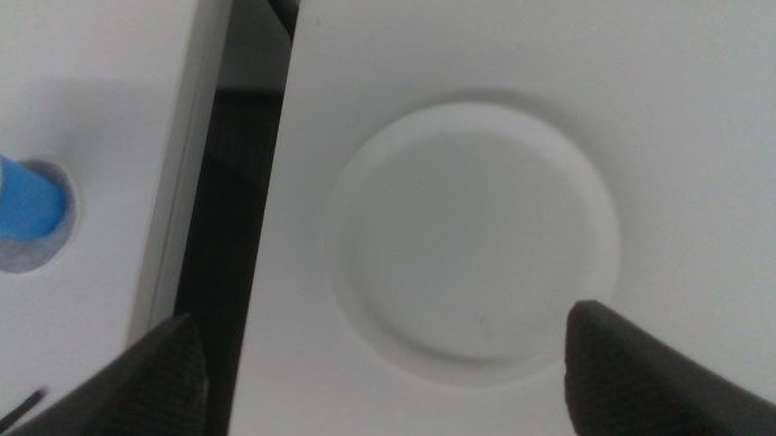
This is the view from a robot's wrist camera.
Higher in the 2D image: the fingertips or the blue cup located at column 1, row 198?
The blue cup located at column 1, row 198.
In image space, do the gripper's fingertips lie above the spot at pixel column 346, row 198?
No.
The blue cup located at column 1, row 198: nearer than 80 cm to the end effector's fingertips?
Yes.
